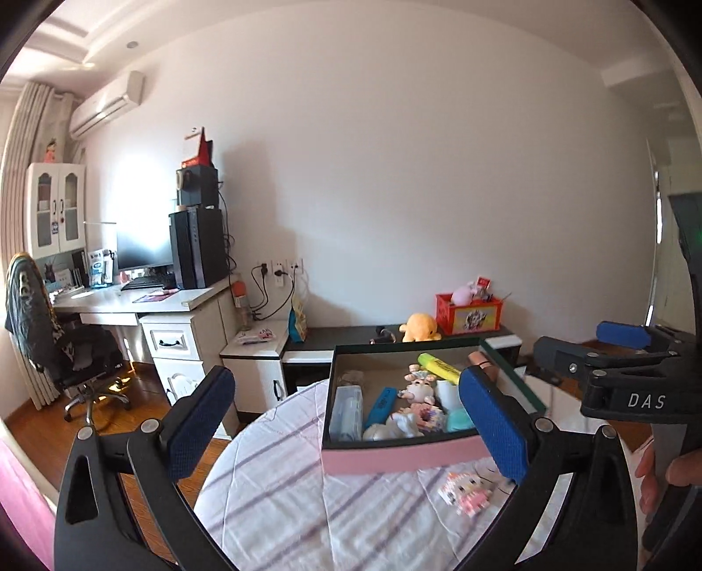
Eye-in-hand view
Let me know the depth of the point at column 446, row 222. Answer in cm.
It's roughly 136.4 cm from the lens.
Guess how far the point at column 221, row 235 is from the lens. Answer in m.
Looks like 1.282 m.
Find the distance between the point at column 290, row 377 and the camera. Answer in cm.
Its depth is about 118.6 cm.
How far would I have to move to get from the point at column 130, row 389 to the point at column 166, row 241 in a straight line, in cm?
roughly 113.8 cm
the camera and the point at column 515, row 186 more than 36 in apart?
Yes
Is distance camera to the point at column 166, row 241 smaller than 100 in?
Yes
